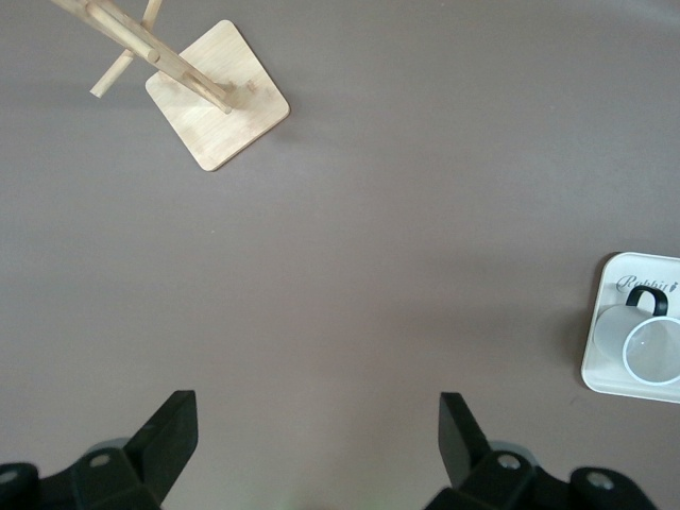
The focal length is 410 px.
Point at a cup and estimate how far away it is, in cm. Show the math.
Location: (652, 353)
Opposite edges: (636, 287), (636, 379)
Apparent size = 379 - 287 = 92 px
Real size ~ 13.0 cm
Depth = focal length * real size / apparent size = 410 * 13.0 / 92 = 57.9 cm
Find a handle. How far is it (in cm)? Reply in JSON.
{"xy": [633, 298], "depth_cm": 59.4}
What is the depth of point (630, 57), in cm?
57.2
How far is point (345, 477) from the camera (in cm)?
68.4
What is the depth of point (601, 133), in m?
0.587
